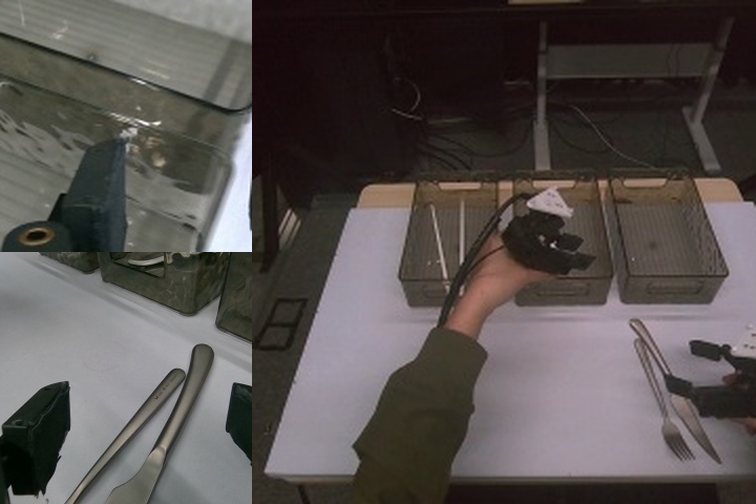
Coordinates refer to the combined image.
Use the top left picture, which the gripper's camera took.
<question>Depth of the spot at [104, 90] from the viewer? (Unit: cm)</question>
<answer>~20.9 centimetres</answer>
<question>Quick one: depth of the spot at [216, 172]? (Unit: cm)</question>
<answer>~17.7 centimetres</answer>
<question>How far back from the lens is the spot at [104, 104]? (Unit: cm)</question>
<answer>~21.7 centimetres</answer>
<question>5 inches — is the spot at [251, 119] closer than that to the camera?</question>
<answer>no</answer>
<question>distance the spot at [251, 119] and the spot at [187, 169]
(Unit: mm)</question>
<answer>~108 millimetres</answer>
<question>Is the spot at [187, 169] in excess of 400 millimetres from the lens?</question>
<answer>no</answer>
